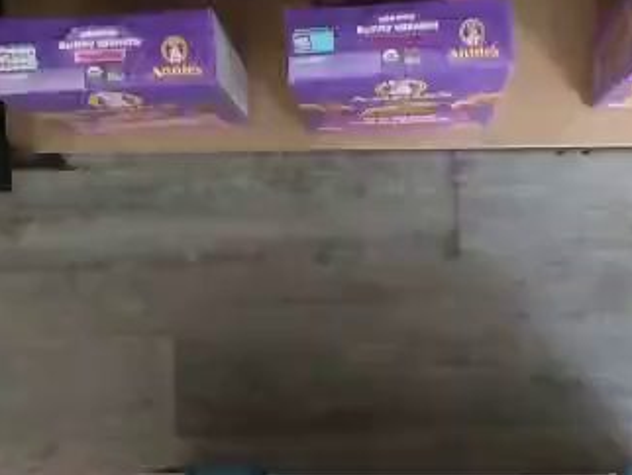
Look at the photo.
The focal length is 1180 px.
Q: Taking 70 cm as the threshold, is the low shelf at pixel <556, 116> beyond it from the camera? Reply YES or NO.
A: YES.
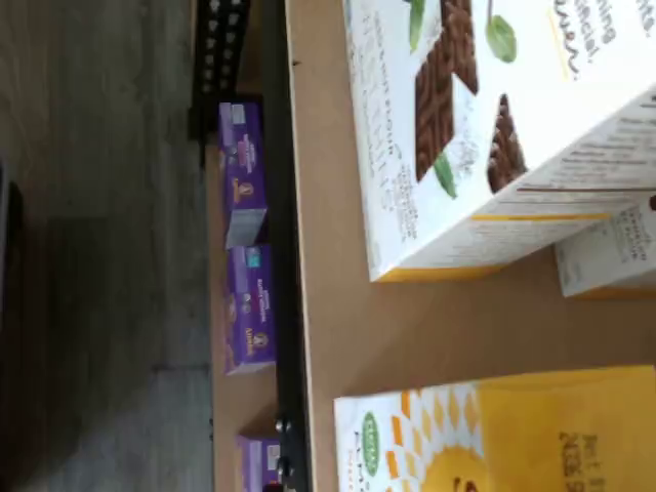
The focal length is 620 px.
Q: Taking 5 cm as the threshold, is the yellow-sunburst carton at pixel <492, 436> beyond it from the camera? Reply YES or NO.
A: YES.
